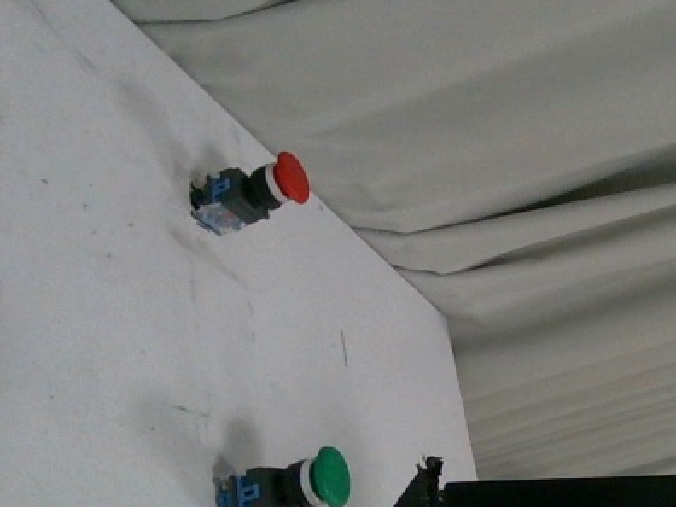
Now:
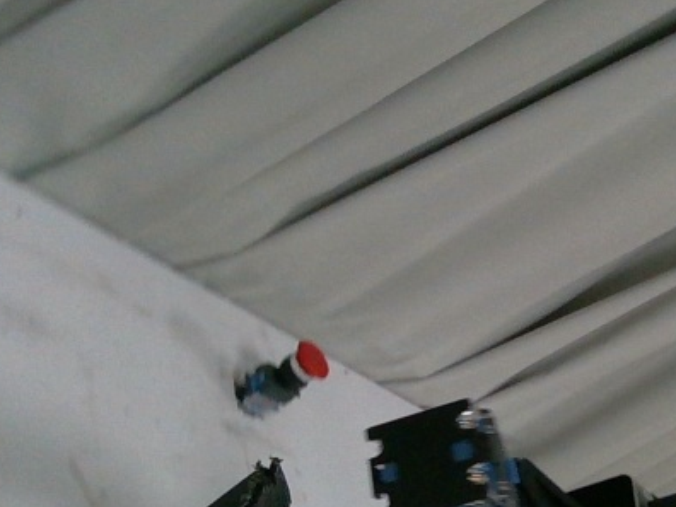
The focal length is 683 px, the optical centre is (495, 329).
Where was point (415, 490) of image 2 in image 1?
moved
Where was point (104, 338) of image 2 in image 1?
[27, 81]
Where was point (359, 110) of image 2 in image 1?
out of view
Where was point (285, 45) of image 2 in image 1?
out of view
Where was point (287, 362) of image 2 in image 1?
[261, 173]
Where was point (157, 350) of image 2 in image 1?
[99, 118]
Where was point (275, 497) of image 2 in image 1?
on the gripper
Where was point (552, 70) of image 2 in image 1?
out of view
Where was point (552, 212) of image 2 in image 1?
[605, 69]
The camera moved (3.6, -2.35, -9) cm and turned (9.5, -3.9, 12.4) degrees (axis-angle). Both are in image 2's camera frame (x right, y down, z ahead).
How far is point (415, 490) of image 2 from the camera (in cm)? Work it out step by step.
In image 1: it moved, so can't triangulate
Depth by eye ≈ 20.3 cm
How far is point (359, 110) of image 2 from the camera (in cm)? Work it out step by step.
In image 1: out of view, so can't triangulate
Depth by eye ≈ 47.9 cm
